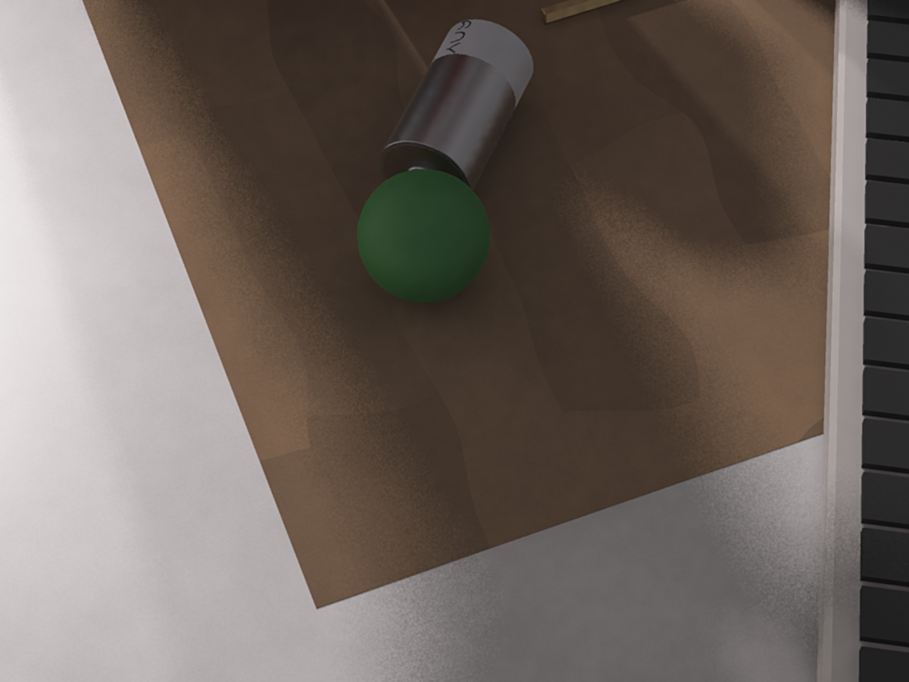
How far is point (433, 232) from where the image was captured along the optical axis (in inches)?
21.43

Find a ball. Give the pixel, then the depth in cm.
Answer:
(423, 236), 54.4 cm

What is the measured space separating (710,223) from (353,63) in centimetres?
14.4

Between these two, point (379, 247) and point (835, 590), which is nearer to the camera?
point (835, 590)

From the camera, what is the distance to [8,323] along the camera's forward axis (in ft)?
1.87

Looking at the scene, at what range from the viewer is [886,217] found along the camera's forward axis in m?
0.58

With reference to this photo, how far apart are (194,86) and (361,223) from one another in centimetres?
11.2

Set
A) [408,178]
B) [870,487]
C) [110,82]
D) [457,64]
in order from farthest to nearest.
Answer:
[110,82] → [457,64] → [408,178] → [870,487]

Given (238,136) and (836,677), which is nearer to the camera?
(836,677)

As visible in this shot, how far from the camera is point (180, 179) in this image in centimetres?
60.6

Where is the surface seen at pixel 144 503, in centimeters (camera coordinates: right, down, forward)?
(-9.4, 4.9, 53.3)

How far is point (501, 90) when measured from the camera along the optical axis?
595mm

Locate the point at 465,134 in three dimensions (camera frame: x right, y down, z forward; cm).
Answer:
(0.4, -6.8, 58.0)

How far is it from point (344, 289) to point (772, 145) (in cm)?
16.1

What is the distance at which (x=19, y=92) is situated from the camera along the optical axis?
0.63 metres

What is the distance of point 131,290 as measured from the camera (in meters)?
0.58

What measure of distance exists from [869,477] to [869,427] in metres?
0.02

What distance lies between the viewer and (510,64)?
0.60 meters
